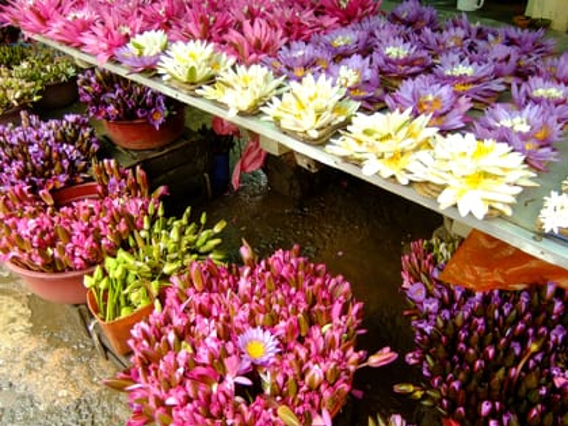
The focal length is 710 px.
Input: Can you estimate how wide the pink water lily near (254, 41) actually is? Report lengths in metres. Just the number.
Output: 0.14
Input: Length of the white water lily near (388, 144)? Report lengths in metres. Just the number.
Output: 0.19
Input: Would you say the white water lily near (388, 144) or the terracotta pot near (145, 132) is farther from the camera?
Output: terracotta pot
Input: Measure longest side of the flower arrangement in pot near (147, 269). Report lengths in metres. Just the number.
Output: 0.37
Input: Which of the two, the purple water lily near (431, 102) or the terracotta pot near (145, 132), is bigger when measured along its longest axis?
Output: terracotta pot
